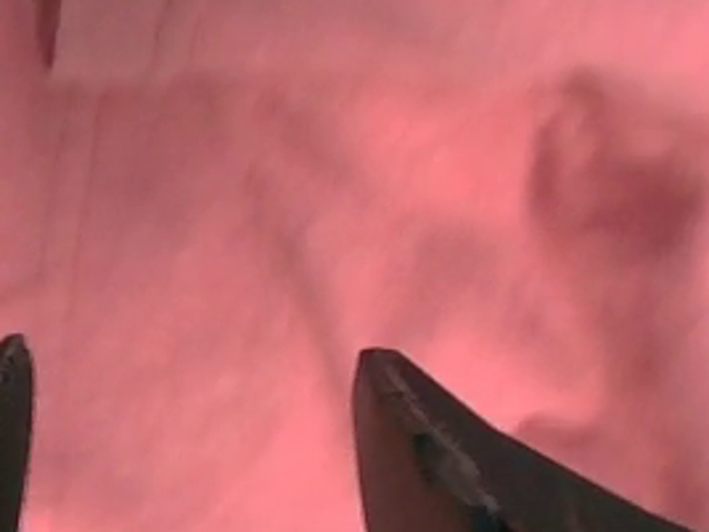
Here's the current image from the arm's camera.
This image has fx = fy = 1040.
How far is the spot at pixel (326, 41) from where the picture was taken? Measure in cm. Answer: 17.4
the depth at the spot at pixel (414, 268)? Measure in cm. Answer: 19.9
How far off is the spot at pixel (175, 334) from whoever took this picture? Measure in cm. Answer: 18.7
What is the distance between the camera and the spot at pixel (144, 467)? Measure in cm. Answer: 19.5
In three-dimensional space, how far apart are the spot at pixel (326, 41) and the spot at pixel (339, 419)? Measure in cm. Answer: 7.4
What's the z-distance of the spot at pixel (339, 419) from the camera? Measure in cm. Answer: 20.5
